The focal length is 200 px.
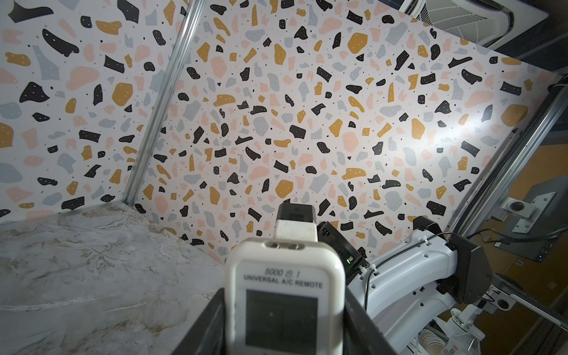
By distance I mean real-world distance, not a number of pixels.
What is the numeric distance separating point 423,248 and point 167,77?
795 mm

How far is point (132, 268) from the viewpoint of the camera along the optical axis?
1.586 ft

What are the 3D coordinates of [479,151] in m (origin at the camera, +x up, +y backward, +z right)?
(0.102, -0.621, 0.624)

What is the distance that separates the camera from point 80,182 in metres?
0.556

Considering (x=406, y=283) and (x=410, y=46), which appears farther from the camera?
(x=410, y=46)

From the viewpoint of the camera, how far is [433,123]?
63.2 centimetres

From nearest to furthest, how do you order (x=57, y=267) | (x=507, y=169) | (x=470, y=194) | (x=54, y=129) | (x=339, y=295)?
(x=339, y=295), (x=57, y=267), (x=54, y=129), (x=507, y=169), (x=470, y=194)

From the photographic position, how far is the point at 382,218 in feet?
2.209

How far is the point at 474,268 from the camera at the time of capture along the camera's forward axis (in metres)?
0.288

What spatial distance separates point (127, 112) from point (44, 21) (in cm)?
23.5

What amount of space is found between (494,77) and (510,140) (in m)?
0.180

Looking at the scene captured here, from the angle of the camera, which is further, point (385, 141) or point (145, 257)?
point (385, 141)

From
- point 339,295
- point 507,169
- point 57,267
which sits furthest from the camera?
point 507,169

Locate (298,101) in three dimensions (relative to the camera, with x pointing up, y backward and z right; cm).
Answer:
(26.6, -66.7, 6.4)

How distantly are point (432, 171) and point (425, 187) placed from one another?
5.3 centimetres

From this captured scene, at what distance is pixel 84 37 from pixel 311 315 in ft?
2.138

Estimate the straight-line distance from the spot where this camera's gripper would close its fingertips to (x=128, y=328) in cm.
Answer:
44.1

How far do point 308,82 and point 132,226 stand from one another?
698 millimetres

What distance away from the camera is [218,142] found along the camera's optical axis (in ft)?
2.288

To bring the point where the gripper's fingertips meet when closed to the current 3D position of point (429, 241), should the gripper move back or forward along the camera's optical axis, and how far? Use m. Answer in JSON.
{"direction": "forward", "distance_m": 0.217}

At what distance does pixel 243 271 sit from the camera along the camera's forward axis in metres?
0.065

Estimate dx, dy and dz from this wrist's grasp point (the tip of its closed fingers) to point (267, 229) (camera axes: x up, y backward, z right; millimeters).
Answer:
(-91, -619, -43)

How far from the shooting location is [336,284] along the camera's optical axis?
2.44 inches

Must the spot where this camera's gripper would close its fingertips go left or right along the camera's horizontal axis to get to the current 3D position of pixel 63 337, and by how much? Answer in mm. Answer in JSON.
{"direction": "left", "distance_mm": 344}

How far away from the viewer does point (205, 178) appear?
28.12 inches

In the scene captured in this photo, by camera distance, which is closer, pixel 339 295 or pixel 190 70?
pixel 339 295

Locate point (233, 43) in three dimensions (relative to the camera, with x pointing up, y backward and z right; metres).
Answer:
(0.438, -0.652, -0.152)
